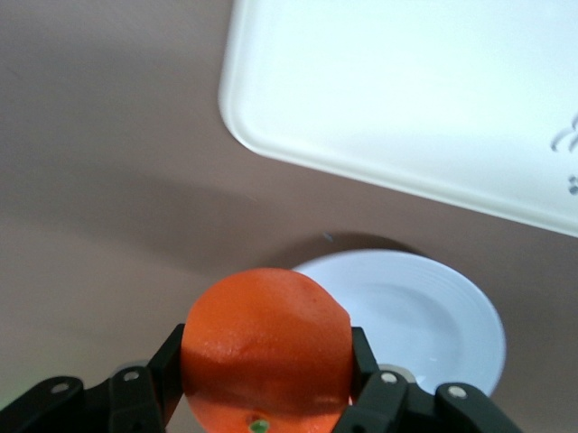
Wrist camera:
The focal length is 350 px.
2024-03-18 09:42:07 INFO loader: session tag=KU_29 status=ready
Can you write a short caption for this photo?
A robot gripper holding an orange near a white plate.
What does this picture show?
A black gripper holds an orange in front of a round white plate, with part of a large white tray above on a plain brownish-grey surface.
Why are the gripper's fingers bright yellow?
They aren't yellow; the gripper's fingers are black.
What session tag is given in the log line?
The session tag is KU_29.
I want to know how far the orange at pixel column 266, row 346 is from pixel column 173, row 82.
My estimate is 20.1 cm.
